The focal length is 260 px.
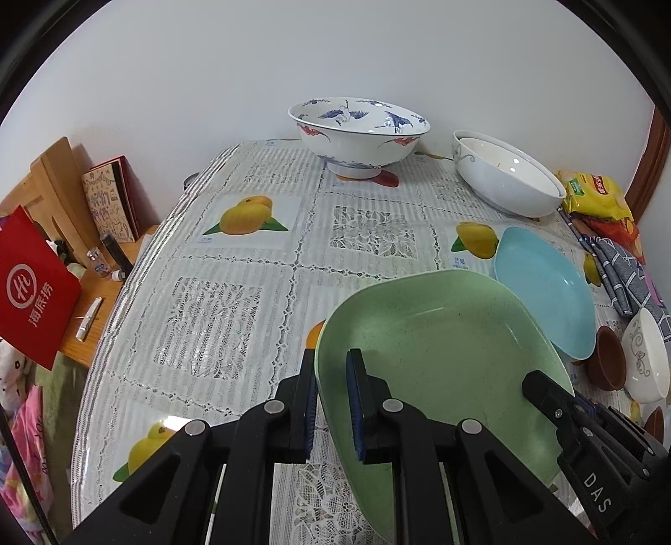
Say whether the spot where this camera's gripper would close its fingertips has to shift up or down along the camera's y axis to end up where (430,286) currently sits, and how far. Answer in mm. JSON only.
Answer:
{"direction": "up", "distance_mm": 38}

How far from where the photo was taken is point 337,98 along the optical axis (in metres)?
0.311

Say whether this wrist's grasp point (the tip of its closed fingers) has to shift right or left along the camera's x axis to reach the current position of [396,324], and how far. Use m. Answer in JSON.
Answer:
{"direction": "right", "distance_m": 0.040}

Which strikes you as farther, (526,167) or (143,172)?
(143,172)

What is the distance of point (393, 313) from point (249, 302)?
10.6cm

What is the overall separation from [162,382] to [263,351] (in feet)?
0.265

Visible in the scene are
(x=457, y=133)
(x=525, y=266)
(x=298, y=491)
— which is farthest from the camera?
(x=457, y=133)

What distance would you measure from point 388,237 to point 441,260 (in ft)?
0.177

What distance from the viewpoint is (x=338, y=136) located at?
0.227 m

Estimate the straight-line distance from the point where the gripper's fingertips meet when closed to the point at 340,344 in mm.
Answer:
10

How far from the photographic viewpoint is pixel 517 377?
127mm

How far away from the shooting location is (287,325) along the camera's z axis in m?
0.179

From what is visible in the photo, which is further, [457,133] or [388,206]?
[457,133]

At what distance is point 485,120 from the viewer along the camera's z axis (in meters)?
0.311

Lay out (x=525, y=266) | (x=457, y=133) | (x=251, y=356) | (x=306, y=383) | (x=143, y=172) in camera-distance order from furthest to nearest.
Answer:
(x=143, y=172), (x=457, y=133), (x=525, y=266), (x=251, y=356), (x=306, y=383)

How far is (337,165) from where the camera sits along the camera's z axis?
0.963 ft

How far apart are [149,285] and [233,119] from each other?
1.093 ft

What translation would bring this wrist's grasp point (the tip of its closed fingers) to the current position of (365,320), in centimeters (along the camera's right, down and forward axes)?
(2.0, -1.8, 1.7)

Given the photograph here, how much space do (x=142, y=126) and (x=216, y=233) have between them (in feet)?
1.299

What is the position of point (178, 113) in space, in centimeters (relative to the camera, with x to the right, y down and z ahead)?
(-28.4, -33.0, 32.7)

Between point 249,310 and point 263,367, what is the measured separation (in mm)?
46

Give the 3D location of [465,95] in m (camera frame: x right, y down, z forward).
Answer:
(0.219, -0.320, 0.286)

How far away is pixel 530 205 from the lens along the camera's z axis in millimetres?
239

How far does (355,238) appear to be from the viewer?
23.3 cm

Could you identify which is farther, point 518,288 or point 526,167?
point 526,167

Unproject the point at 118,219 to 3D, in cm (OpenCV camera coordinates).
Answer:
(-50.0, -17.1, 43.4)

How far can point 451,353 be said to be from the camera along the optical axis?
14.6 centimetres
